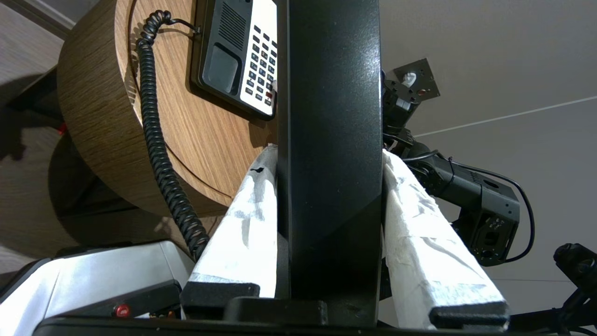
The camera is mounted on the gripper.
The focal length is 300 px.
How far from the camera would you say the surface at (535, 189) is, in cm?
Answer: 82.1
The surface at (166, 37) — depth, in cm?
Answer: 36.6
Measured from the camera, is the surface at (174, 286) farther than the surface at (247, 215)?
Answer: Yep
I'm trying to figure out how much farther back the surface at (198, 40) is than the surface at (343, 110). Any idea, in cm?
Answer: 29.5
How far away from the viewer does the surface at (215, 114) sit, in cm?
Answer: 41.3
